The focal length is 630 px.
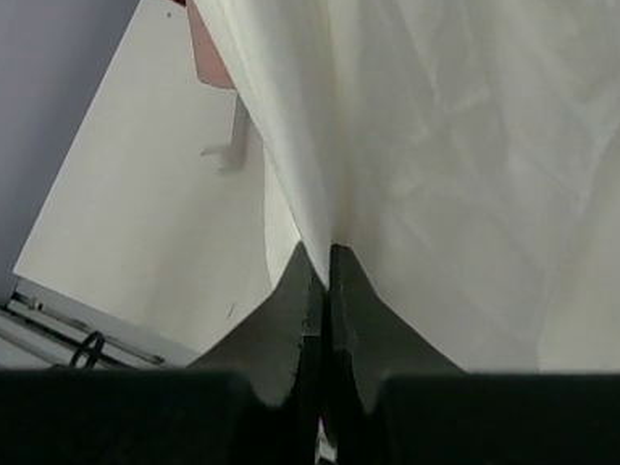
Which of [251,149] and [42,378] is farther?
[251,149]

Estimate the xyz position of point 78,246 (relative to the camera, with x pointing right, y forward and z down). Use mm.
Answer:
(-232, 646, 13)

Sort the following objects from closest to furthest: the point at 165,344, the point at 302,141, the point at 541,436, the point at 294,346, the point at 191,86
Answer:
the point at 541,436, the point at 294,346, the point at 302,141, the point at 165,344, the point at 191,86

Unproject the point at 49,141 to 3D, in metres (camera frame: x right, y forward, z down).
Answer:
(-0.298, 0.727, -0.105)

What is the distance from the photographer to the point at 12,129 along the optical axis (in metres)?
0.69

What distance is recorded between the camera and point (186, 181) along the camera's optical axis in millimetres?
604

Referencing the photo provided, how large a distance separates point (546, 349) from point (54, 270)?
477 millimetres

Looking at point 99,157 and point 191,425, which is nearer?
point 191,425

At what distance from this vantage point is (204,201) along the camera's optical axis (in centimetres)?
58.7

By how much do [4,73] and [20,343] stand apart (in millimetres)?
278

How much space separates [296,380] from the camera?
0.08m

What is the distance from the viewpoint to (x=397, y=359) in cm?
8.5

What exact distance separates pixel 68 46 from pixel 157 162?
207 mm

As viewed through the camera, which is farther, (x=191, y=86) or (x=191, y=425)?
(x=191, y=86)

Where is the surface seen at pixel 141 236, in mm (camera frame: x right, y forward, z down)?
(-160, 610, 3)

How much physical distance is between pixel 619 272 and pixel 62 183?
549mm

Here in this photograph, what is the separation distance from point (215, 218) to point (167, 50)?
0.22 m

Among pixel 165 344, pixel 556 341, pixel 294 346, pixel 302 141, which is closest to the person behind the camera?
pixel 294 346

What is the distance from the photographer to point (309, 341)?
3.64 inches

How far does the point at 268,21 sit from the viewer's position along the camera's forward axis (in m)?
0.12

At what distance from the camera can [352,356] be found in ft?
0.28

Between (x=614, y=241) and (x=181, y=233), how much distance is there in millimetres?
365

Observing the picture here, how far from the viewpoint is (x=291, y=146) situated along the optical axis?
127 millimetres
